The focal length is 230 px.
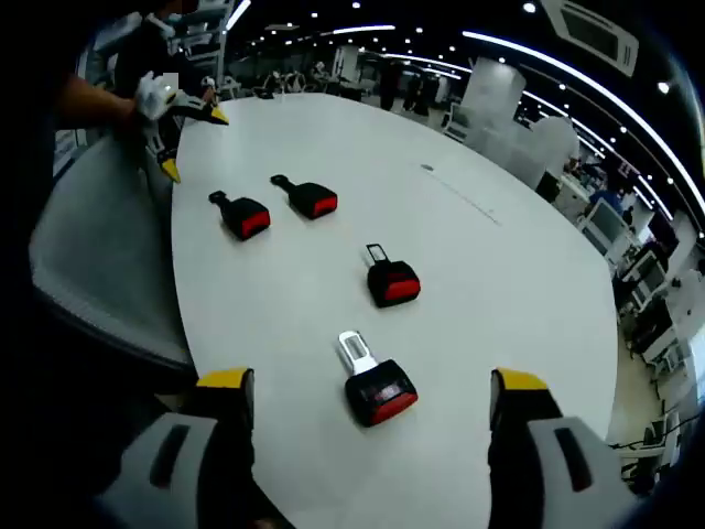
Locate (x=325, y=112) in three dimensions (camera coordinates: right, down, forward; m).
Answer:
(-0.143, -0.672, 0.823)

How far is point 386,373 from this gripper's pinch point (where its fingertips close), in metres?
0.062

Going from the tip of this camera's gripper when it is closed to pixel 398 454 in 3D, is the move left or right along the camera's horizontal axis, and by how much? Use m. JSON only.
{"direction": "right", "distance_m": 0.030}

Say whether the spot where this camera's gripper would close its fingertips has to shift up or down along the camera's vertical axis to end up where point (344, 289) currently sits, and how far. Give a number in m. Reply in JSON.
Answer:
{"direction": "up", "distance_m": 0.042}

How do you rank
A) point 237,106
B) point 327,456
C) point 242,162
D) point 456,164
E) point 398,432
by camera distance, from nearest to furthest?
point 327,456, point 398,432, point 242,162, point 456,164, point 237,106

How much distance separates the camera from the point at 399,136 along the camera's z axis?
72.7cm

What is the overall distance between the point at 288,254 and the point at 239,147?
42.3cm

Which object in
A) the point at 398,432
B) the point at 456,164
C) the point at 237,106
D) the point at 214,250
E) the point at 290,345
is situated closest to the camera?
the point at 398,432

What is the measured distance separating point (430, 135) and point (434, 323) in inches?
36.11

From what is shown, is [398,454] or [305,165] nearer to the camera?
[398,454]

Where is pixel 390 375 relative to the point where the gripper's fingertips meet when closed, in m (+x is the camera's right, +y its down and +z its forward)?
(0.022, 0.024, 0.053)

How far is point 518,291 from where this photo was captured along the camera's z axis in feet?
1.050

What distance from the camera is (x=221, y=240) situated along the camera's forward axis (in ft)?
0.895

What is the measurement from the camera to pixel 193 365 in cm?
17.3

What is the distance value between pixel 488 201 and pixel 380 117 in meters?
0.713

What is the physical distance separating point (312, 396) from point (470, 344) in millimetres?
184

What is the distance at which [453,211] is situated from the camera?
1.404 ft

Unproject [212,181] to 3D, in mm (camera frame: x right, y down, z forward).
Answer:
(-283, -174, 363)

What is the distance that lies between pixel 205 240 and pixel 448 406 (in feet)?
1.157

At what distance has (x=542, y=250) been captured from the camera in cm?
43.3

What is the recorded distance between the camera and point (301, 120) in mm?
695

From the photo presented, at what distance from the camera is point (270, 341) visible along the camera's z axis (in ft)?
0.671

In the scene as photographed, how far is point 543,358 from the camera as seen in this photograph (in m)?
0.247

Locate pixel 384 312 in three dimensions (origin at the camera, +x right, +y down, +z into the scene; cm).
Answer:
(2.8, 4.5, 25.1)

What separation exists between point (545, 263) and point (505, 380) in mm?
473

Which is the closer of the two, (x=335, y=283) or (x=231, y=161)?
(x=335, y=283)

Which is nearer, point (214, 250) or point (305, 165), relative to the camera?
point (214, 250)
